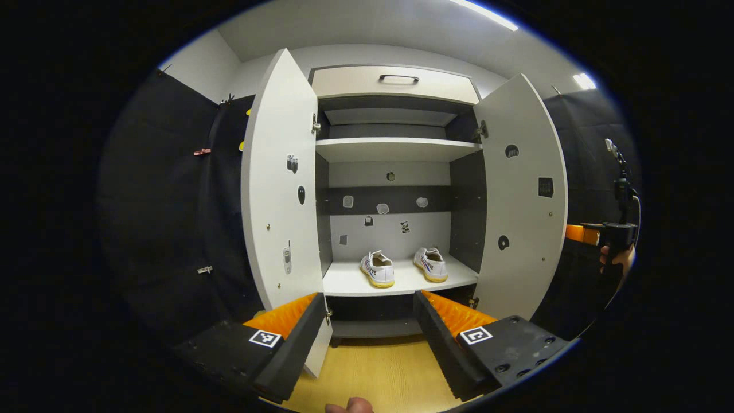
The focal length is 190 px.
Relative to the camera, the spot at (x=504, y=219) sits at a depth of 35.0 centimetres.
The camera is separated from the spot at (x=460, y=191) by 60.0 centimetres.
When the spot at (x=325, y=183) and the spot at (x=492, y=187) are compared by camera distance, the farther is the spot at (x=325, y=183).
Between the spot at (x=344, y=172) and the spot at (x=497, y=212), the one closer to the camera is the spot at (x=497, y=212).
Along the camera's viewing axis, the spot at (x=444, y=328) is 7.8 centimetres out.
